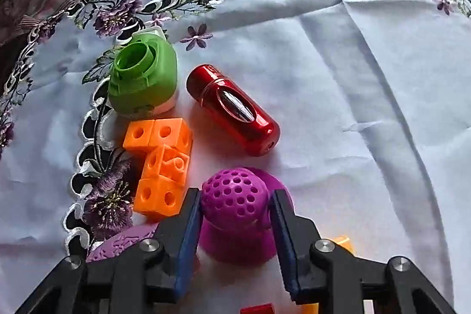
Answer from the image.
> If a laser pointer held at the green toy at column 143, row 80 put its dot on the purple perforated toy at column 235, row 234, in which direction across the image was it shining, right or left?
Right.
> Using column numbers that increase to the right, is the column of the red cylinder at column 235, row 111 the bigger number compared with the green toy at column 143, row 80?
Yes.
